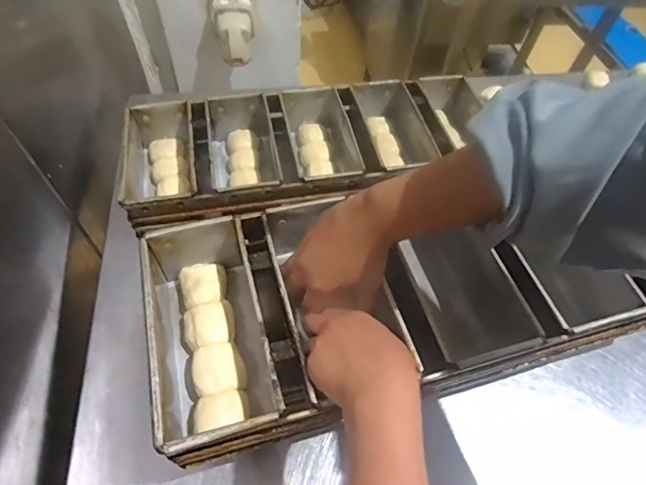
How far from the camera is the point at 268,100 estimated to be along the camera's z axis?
0.71 meters

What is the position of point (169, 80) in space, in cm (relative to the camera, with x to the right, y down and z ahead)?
(-45.2, -47.6, 124.0)

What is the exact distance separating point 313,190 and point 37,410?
0.43 metres

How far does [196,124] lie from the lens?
0.69 metres

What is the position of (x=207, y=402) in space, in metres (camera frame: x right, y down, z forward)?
(-0.108, 0.148, 0.392)

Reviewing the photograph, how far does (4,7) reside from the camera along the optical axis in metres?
0.83

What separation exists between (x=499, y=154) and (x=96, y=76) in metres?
1.07

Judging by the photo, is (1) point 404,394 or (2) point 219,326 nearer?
(1) point 404,394

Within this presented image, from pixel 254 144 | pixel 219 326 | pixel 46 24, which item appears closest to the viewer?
pixel 219 326

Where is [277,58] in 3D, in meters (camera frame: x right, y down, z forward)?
(-0.124, -0.507, 1.162)

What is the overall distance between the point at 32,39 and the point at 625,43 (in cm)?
159.0

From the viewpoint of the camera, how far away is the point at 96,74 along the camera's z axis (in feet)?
3.38

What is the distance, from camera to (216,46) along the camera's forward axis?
1126 mm

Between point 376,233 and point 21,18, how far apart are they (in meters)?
0.94

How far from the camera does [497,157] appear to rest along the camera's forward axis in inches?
10.70

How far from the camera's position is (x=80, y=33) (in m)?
0.96

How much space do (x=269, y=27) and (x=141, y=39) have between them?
1.109 feet

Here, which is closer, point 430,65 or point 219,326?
point 219,326

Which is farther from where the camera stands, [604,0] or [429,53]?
[429,53]

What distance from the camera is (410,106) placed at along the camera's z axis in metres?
0.73

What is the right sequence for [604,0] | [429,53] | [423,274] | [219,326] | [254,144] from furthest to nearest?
1. [429,53]
2. [604,0]
3. [254,144]
4. [423,274]
5. [219,326]

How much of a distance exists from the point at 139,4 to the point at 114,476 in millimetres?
1066

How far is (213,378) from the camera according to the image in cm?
40.4
